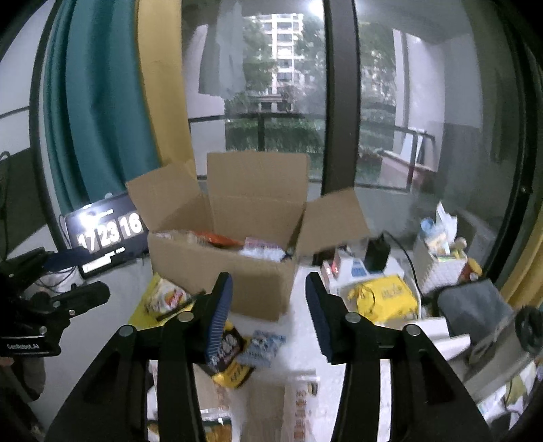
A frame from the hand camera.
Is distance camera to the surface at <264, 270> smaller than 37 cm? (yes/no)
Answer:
yes
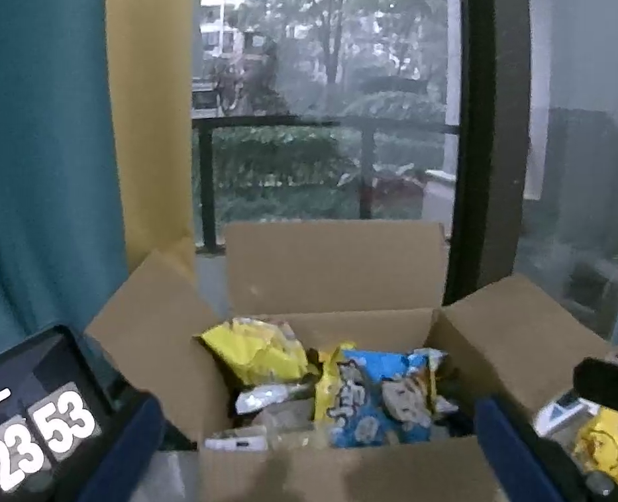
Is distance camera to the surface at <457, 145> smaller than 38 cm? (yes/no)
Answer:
no
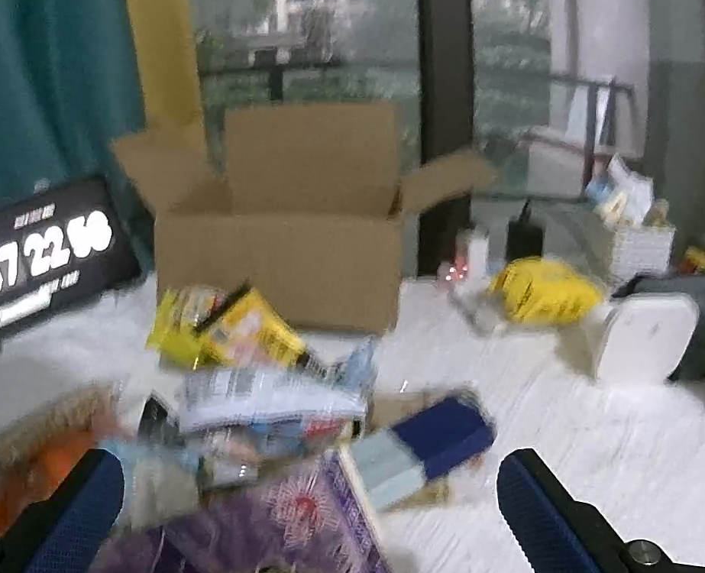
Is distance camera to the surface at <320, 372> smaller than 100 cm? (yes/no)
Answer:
yes
